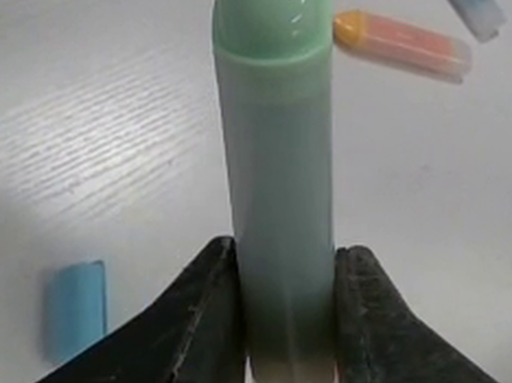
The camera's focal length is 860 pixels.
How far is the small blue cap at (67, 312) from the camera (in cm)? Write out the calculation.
Actual span ~ 2.5 cm
Edges: (47, 312), (106, 312)
Span in the image = 106 - 47 = 59 px
Distance from the camera = focal length * actual span / span in the image = 860 * 2.5 / 59 = 36.4 cm
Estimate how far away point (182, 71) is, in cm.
44.0
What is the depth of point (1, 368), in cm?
34.5
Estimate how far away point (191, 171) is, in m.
0.419
